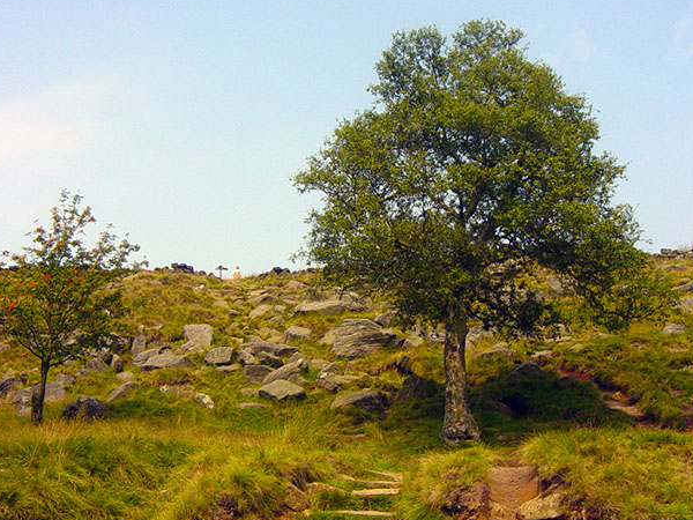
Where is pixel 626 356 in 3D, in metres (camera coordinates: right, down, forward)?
(14.14, 4.85, 28.98)

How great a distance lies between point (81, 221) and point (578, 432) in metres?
24.0

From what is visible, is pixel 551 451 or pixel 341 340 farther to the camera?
pixel 341 340

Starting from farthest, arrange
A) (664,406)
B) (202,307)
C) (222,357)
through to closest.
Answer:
(202,307), (222,357), (664,406)

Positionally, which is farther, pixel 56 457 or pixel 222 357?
pixel 222 357

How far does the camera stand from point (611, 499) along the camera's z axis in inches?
508

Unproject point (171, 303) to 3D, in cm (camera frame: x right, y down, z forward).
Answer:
(-1392, 341, 4656)

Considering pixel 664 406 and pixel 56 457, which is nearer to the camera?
pixel 56 457

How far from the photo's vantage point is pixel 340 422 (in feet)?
85.7

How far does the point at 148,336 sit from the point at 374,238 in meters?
22.7

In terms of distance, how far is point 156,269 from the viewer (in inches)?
2607

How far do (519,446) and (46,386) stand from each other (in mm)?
24485

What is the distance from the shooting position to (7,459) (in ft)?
50.4

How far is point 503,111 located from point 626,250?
767 centimetres

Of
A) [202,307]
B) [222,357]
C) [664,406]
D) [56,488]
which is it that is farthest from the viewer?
[202,307]

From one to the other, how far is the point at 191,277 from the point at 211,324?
18298 millimetres

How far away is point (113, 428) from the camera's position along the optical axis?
2052 centimetres

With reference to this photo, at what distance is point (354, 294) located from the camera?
1860 inches

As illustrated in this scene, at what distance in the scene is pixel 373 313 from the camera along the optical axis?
44.1m

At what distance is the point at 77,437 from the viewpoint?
1710 centimetres

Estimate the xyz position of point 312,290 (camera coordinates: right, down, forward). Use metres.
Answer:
(-1.61, 1.44, 27.66)

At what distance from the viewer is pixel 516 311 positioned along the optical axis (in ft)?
85.5

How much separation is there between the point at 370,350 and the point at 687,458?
22.7 meters
